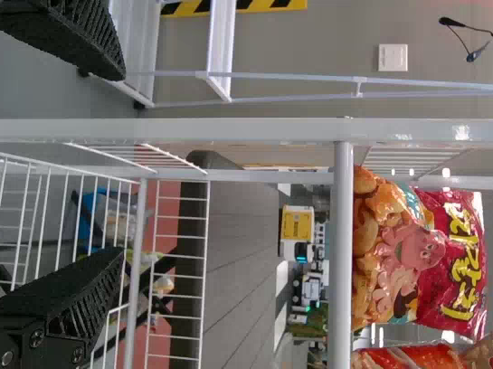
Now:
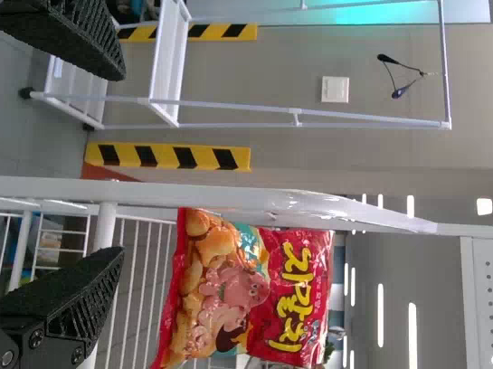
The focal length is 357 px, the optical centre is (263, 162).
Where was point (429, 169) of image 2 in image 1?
hidden
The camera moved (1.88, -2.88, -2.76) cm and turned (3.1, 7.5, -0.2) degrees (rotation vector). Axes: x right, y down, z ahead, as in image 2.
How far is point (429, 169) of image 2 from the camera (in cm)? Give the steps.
Match in image 1: hidden, so can't triangulate
Estimated depth ≈ 147.4 cm
